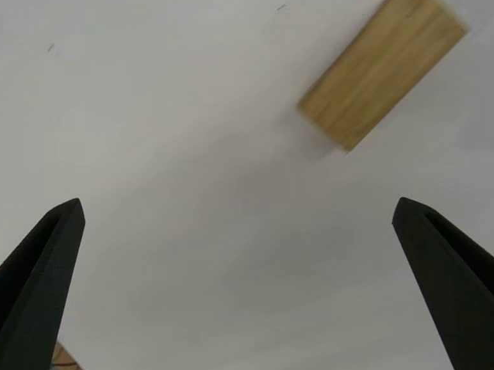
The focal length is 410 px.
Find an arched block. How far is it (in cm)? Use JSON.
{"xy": [381, 70], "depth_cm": 15.8}
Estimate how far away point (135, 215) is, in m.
0.250
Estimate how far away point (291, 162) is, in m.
0.214
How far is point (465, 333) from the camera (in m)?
0.091
